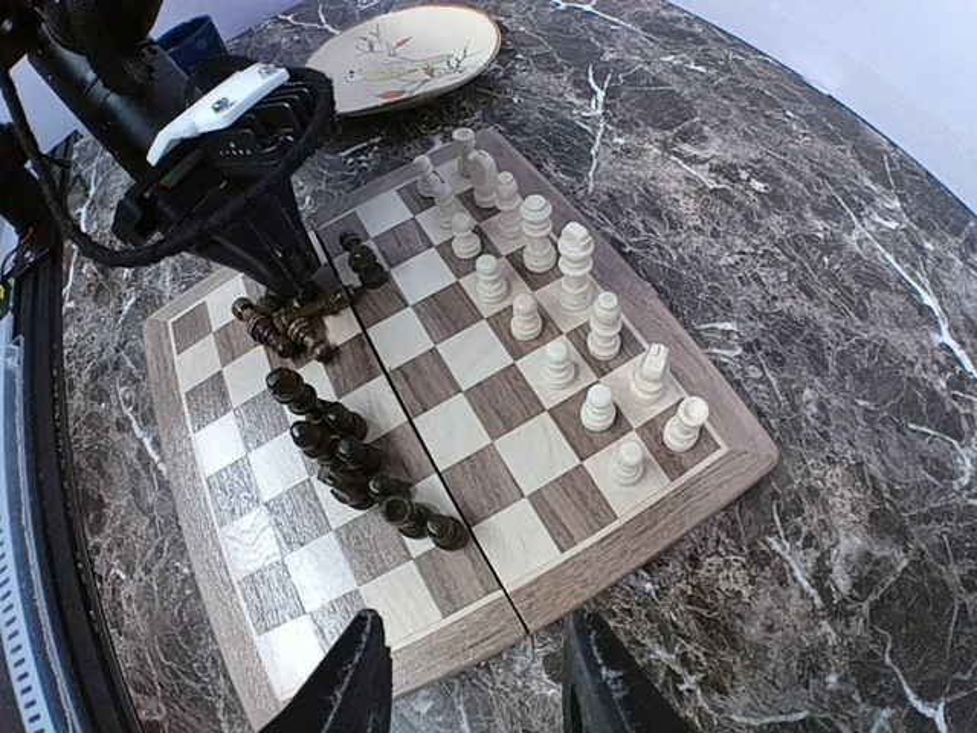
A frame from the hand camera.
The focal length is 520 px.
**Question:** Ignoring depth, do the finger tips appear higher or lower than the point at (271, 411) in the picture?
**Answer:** lower

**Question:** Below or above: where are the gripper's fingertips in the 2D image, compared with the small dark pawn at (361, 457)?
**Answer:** below

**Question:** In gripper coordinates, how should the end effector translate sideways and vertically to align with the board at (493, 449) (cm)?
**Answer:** 0.8cm to the right, then 5.1cm down

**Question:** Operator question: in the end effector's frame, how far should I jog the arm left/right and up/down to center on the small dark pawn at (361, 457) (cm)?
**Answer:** 5.2cm to the left, then 4.8cm down

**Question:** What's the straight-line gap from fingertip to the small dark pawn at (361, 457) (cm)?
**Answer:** 14.6cm

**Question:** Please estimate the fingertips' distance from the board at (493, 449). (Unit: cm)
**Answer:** 14.9cm

